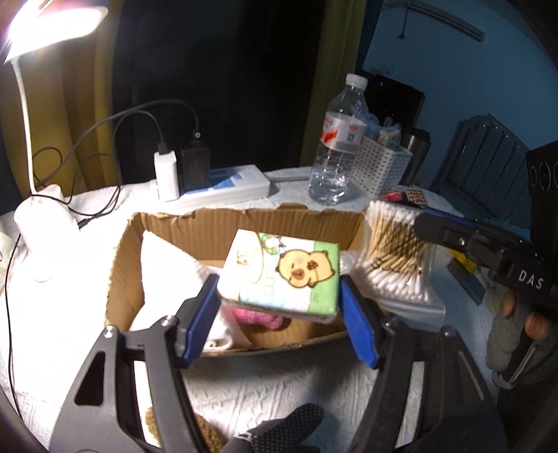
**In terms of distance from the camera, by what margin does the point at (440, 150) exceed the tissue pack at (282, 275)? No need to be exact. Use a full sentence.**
The offset in depth of the point at (440, 150) relative to the tissue pack at (282, 275) is 137 centimetres.

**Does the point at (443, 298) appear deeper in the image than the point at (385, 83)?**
No

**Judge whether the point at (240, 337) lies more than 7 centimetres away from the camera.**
Yes

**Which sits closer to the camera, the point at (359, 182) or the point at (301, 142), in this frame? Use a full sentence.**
In the comparison between the point at (359, 182) and the point at (301, 142), the closer to the camera is the point at (359, 182).

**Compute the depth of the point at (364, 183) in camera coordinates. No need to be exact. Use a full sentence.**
From the look of it, the point at (364, 183) is 42 centimetres from the camera.

